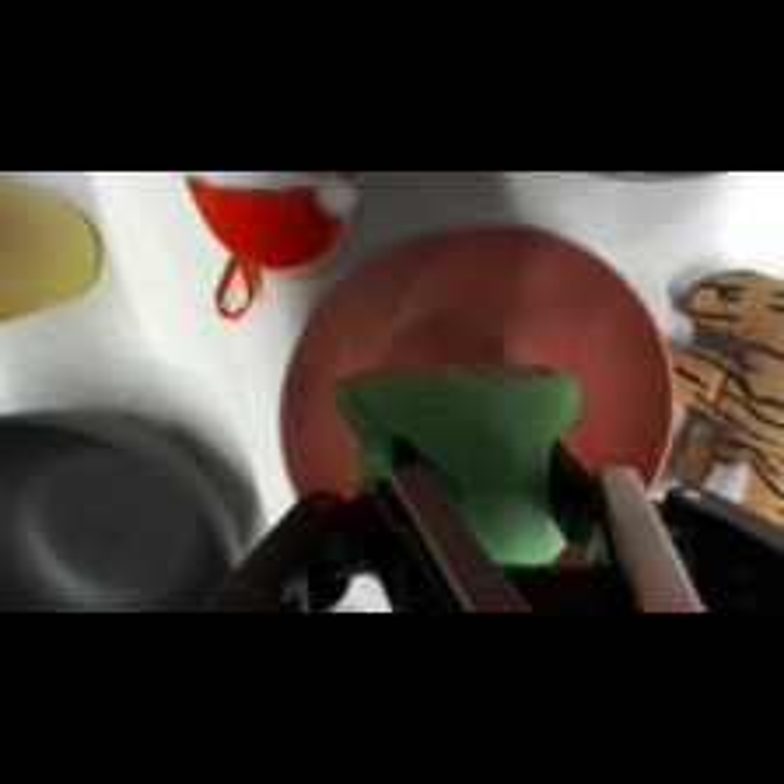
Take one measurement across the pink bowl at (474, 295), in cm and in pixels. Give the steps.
Real span ≈ 16.0 cm
Opposite edges: (293, 364), (667, 351)
Apparent span = √((667 − 293)² + (364 − 351)²) = 374 px
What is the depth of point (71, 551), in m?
0.257
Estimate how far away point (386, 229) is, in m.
0.221
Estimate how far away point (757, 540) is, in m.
0.089
